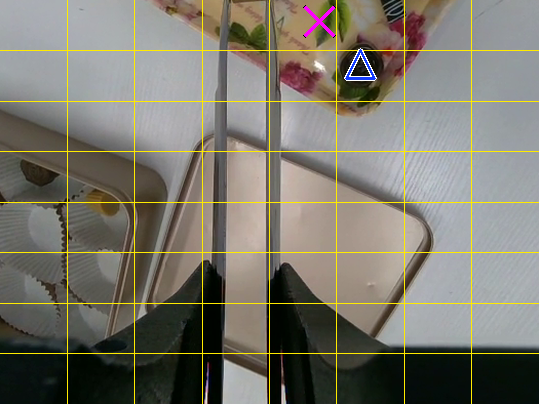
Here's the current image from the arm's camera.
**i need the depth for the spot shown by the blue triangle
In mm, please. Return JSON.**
{"result_mm": 245}

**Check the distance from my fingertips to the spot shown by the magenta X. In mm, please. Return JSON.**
{"result_mm": 182}

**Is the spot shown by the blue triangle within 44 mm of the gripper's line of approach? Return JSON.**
{"result": false}

